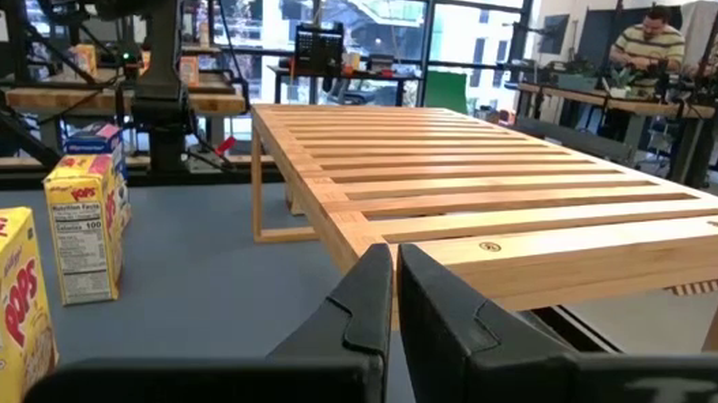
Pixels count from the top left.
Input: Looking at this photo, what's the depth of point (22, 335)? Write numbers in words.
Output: Twenty-one centimetres
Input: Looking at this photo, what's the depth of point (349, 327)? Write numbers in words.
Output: Seven centimetres
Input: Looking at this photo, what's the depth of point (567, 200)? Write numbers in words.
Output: Twenty centimetres
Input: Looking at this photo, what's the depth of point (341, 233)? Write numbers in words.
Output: Sixteen centimetres
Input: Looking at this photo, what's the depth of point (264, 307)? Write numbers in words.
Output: Thirty-nine centimetres
